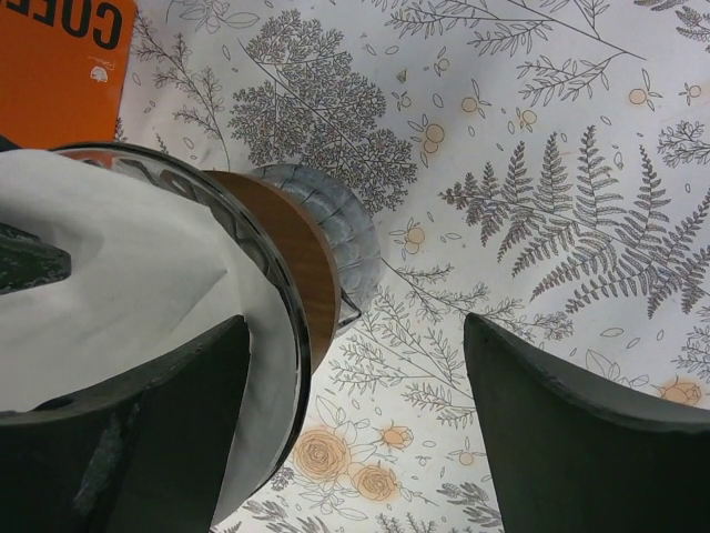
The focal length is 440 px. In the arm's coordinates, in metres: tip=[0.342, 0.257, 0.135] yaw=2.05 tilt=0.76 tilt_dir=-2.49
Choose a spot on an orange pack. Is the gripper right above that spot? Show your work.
Orange pack: pixel (64, 49)
Going straight down, the gripper lands at: (389, 278)
Offset right in the picture ≈ -0.172 m
Offset up in the picture ≈ 0.131 m
Picture right, in the arm's axes = (cos(yaw), sin(yaw)) = (cos(2.05), sin(2.05)) = (-0.461, 0.887)
Picture up, in the arm's axes = (-sin(yaw), cos(yaw)) = (-0.887, -0.461)
Move = offset right * picture right + offset up * picture up = -0.172 * (-0.461, 0.887) + 0.131 * (-0.887, -0.461) = (-0.037, -0.213) m
Target = tip + move = (0.342, 0.257) + (-0.037, -0.213) = (0.305, 0.044) m
Length of the move = sqrt((-0.037)^2 + (-0.213)^2) = 0.216 m
Lined up (within 0.02 m)? 0.216 >= 0.02, so no
